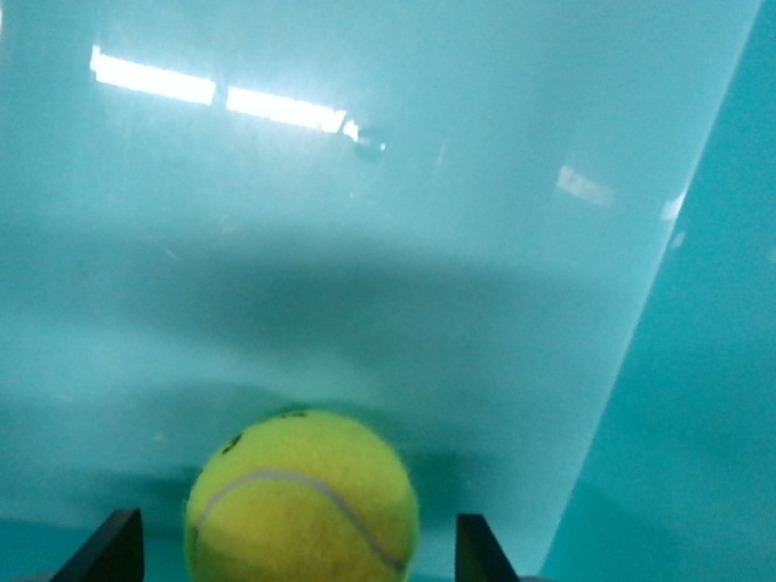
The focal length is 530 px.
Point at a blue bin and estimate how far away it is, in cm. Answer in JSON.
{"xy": [308, 208], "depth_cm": 17.0}
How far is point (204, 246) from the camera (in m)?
0.169
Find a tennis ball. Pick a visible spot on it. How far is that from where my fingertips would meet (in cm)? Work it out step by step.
Where the fingertips would meet: at (304, 526), depth ≈ 16.4 cm
Tennis ball: at (303, 530), depth ≈ 14.5 cm
Forward = object depth - fingertip depth = 14.5 - 16.4 = -1.9 cm
Right of the fingertips ≈ 0.1 cm
Down from the fingertips ≈ -0.6 cm
Distance = sqrt(forward^2 + right^2 + down^2) = sqrt((-1.9)^2 + 0.1^2 + (-0.6)^2) = 2.0 cm
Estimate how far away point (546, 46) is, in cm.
16.6
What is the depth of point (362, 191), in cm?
17.0
